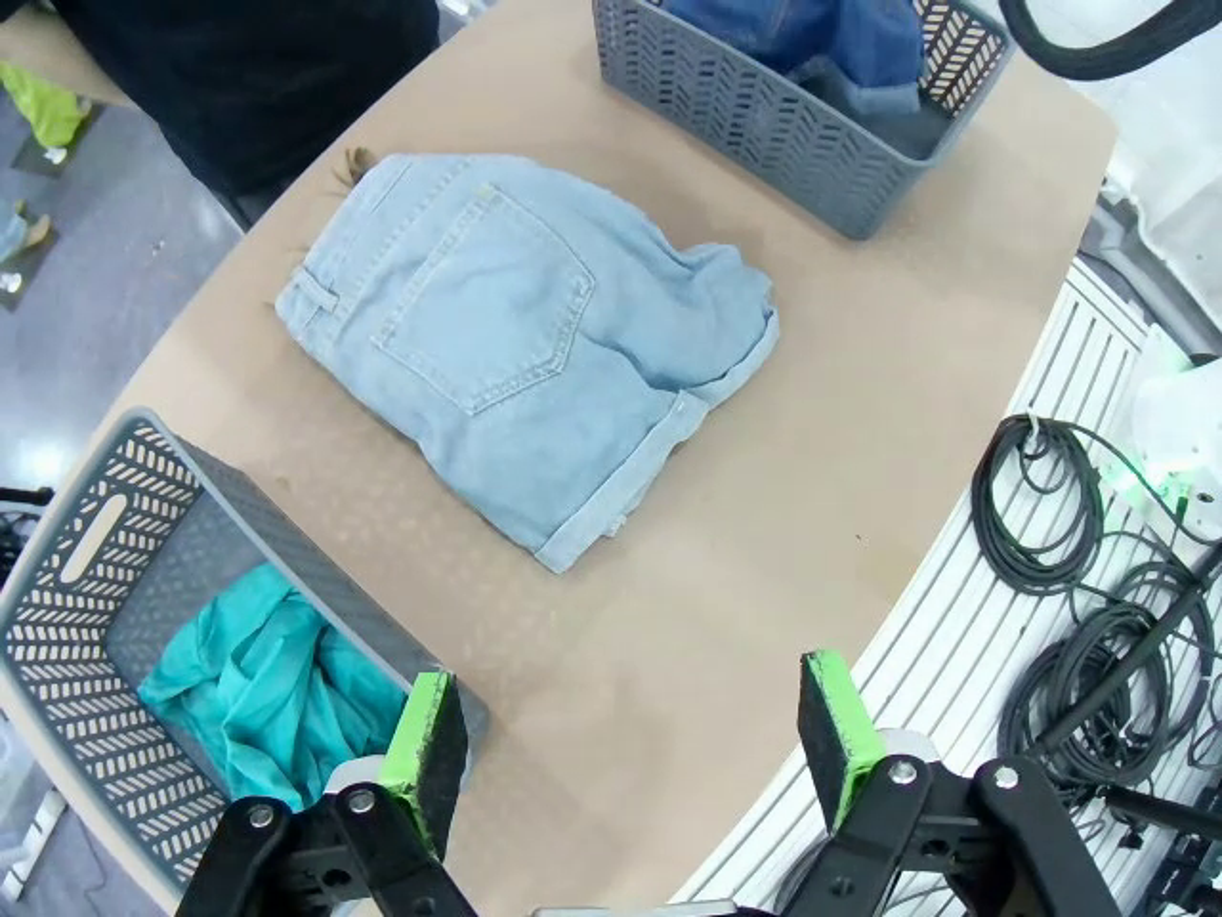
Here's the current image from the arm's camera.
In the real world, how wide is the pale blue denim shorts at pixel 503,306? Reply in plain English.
My estimate is 207 mm.
